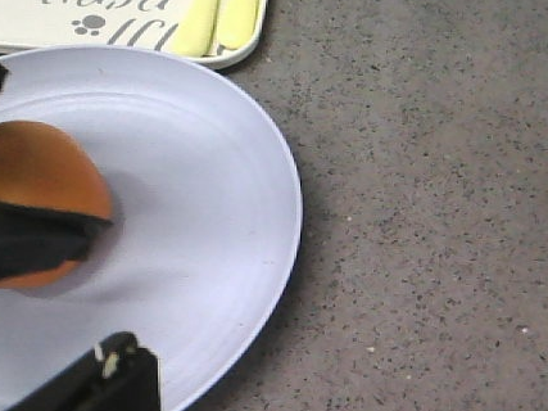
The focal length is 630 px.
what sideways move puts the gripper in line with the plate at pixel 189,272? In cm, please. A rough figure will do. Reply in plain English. Centering the tool tip on the plate at pixel 189,272 calls for a sideways translation of 8 cm to the left.
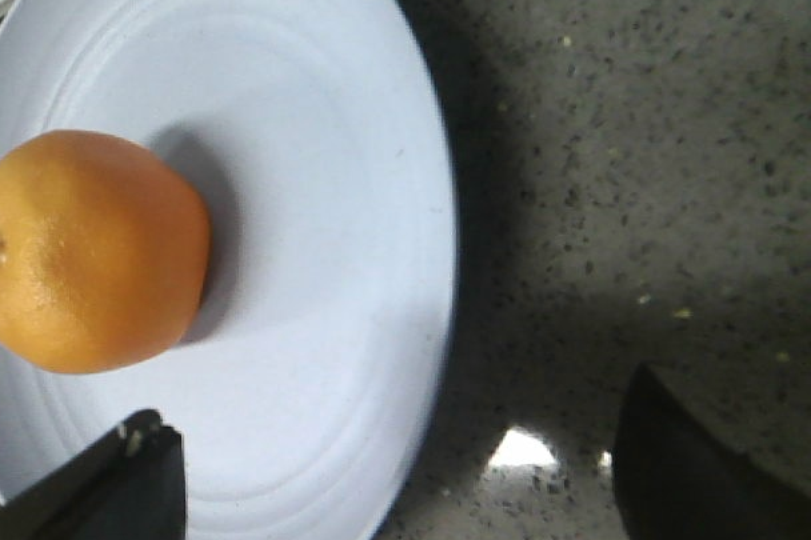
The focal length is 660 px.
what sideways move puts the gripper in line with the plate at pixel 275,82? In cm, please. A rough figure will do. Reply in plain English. Centering the tool tip on the plate at pixel 275,82 calls for a sideways translation of 4 cm to the left.
